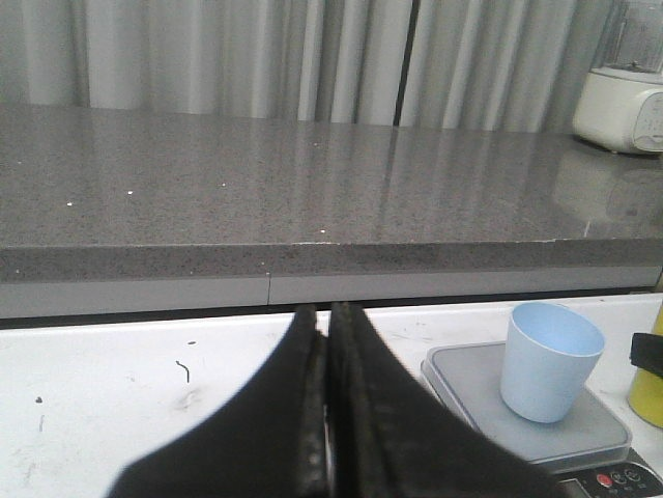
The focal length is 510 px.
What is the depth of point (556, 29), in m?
1.263
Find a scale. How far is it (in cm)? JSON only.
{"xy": [583, 448], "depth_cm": 41.8}
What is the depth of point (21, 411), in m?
0.440
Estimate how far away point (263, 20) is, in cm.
107.7
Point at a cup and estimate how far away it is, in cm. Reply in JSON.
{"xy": [557, 336], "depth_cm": 44.8}
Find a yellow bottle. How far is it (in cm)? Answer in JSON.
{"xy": [645, 398], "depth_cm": 50.7}
